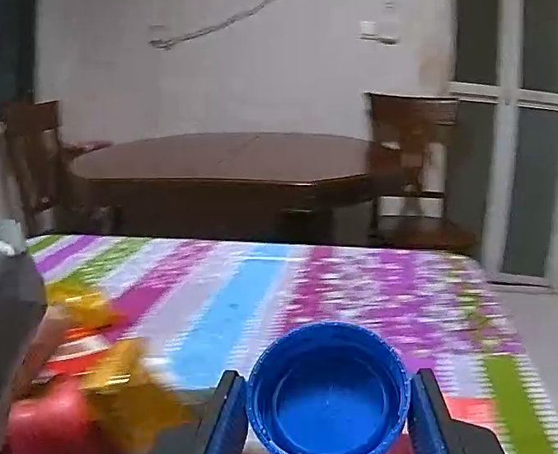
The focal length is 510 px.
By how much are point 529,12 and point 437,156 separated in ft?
2.953

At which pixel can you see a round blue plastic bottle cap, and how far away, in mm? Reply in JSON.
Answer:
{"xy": [326, 408], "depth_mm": 109}

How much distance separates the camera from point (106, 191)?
1.313m

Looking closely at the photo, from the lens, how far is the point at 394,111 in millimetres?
2206

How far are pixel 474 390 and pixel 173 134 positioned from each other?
2.069 m

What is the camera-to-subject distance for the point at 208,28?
90.09 inches

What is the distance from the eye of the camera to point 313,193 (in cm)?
124.4

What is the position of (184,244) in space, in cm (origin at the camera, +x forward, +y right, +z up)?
(79.2, -15.0, -2.7)

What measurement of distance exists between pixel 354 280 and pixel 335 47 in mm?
1849

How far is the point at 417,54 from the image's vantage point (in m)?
2.207

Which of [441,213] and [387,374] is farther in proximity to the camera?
[441,213]

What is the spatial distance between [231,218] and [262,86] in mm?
1216

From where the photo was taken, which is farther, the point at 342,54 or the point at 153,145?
the point at 342,54

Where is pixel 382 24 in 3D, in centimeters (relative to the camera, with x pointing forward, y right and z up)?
(219.0, 46.7, 94.9)

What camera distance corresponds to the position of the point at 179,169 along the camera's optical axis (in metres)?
1.395

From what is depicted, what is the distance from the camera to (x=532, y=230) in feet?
7.914

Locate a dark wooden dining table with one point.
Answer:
(230, 167)

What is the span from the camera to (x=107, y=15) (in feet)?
7.610

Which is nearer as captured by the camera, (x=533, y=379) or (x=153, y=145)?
(x=533, y=379)
